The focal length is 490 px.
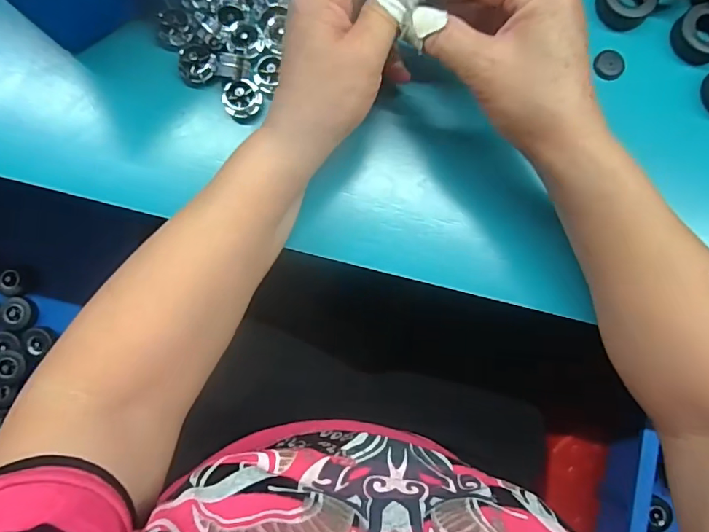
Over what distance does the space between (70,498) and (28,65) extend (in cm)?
28.9

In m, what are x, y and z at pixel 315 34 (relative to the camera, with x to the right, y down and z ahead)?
(-0.021, -0.123, 0.262)

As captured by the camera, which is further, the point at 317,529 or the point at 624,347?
the point at 624,347

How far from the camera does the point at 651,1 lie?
13.59 inches

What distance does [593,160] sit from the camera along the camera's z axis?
25.2 cm

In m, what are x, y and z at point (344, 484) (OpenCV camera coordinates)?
(-0.006, 0.132, 0.299)

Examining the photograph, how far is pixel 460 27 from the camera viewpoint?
265 mm

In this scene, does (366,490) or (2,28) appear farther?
(2,28)

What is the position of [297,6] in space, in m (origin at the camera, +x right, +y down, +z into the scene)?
(-0.030, -0.139, 0.263)

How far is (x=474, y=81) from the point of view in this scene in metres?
0.260

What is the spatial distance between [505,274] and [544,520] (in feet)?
0.475

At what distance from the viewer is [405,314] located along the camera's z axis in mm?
576

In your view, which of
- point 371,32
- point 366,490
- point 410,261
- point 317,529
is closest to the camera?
point 317,529

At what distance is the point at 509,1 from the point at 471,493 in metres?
0.270

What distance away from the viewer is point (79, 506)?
0.694 feet

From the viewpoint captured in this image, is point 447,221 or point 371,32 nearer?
point 371,32

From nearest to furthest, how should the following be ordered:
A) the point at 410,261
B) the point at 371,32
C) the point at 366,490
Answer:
1. the point at 371,32
2. the point at 366,490
3. the point at 410,261

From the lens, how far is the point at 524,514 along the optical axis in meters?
0.263

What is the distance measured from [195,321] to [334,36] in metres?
0.173

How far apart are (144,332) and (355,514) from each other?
0.152 meters

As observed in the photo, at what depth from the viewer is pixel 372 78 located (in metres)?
0.275

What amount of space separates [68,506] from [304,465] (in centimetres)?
13.1

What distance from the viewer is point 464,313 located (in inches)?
22.12
